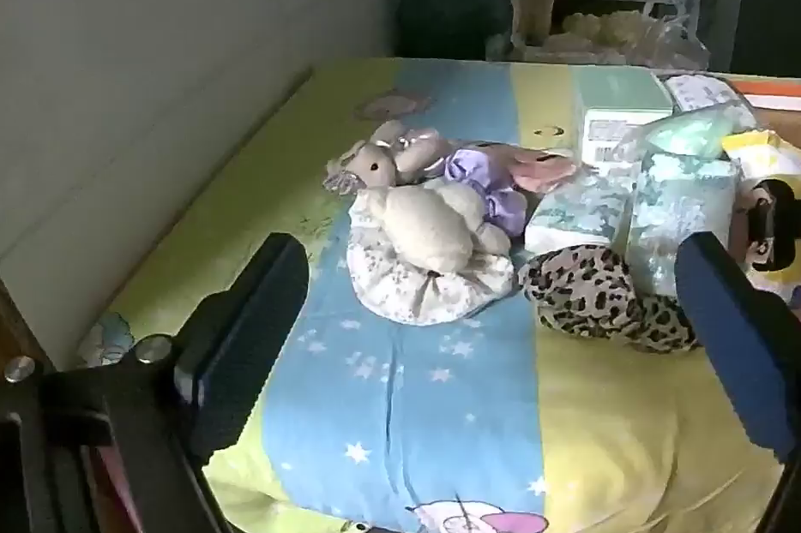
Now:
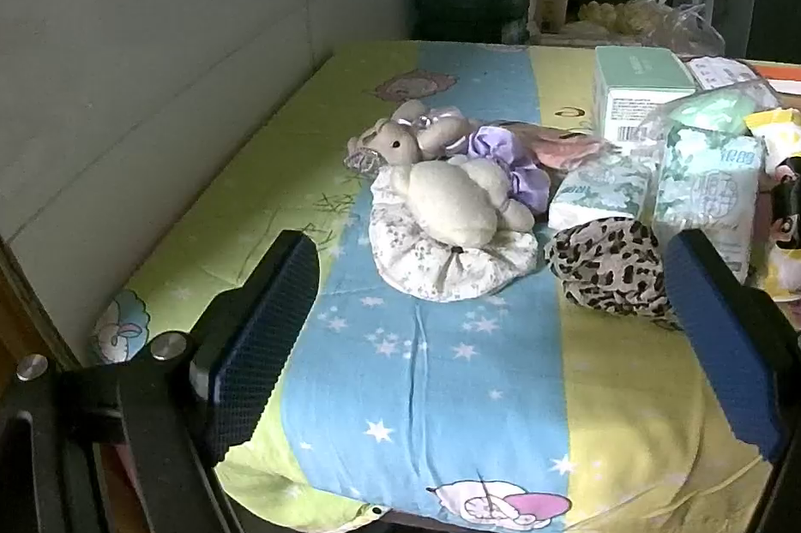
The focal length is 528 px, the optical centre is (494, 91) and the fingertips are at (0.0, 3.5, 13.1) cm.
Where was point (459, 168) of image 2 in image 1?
[434, 193]
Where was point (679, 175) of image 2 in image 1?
[653, 200]
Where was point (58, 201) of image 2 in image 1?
[41, 227]
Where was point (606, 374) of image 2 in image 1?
[580, 398]
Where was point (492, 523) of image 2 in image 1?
out of view
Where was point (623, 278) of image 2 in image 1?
[595, 303]
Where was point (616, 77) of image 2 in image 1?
[593, 98]
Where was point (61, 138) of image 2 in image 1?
[42, 164]
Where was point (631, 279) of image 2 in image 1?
[604, 305]
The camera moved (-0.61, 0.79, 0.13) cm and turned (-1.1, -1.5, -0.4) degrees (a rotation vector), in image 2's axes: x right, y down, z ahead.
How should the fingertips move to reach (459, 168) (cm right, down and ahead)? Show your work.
Same point in image 1: (434, 193)
Lens distortion: too large to triangulate
Depth by eye ≈ 27.5 cm
Right of the camera = (x − centre x) × depth ÷ focal length = (459 − 494) × 27.5 ÷ 528 = -1.8 cm
Down from the camera = (y − centre y) × depth ÷ focal length = (168 − 91) × 27.5 ÷ 528 = 4.0 cm
From the fingertips = (right, down, depth) − fingertips = (-1.8, 4.0, 27.5) − (0.0, 3.5, 13.1) = (-1.8, 0.5, 14.4) cm
Between the fingers? no
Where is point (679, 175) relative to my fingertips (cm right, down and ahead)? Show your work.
Same point in image 1: (653, 200)
Lens distortion: too large to triangulate
Depth by eye ≈ 22.8 cm
Right of the camera ≈ 8.4 cm
Down from the camera ≈ 3.8 cm
From the fingertips = (right, down, depth) − fingertips = (8.4, 3.8, 22.8) − (0.0, 3.5, 13.1) = (8.4, 0.3, 9.7) cm
Between the fingers? no
